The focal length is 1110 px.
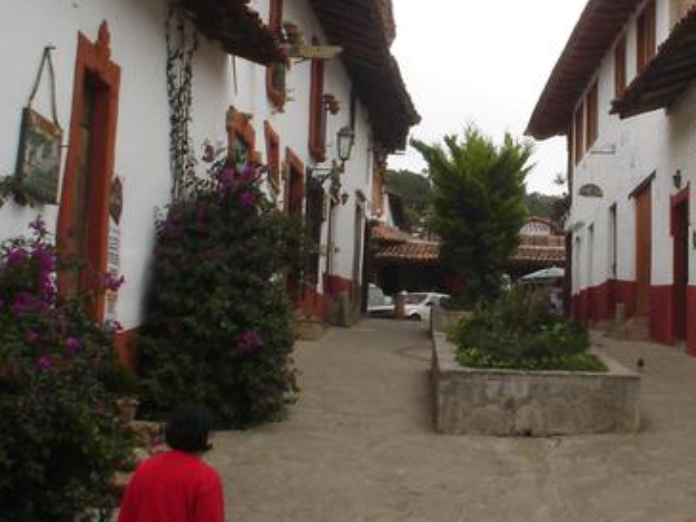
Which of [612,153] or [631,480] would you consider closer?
[631,480]

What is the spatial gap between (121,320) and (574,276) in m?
21.3

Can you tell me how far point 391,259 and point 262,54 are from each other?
24826 mm

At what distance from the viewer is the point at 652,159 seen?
18.3 m

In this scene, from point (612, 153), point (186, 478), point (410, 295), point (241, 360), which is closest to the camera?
point (186, 478)

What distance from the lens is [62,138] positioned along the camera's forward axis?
7.36m

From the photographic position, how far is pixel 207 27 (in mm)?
10447

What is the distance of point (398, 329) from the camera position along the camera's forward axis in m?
20.6

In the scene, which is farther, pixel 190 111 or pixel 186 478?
pixel 190 111

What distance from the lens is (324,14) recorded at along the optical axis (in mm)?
17006

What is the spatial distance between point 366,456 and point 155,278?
2446 millimetres

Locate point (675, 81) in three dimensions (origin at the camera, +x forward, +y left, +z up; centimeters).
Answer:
(1561, -477, 261)

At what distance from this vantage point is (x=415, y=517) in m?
6.75

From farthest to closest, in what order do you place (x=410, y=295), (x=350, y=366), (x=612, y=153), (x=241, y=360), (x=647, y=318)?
1. (x=410, y=295)
2. (x=612, y=153)
3. (x=647, y=318)
4. (x=350, y=366)
5. (x=241, y=360)

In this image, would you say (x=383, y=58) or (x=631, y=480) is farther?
(x=383, y=58)

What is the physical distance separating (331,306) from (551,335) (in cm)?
990

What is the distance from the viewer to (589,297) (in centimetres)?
2451

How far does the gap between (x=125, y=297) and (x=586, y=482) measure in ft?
12.3

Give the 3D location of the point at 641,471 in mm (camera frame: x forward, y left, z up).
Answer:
(7610, -2027, -1454)

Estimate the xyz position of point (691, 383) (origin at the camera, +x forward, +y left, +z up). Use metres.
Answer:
(11.54, -3.63, -1.30)

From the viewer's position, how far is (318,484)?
7386 mm

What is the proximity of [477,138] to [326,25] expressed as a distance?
5609 millimetres

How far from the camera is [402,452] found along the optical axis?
328 inches
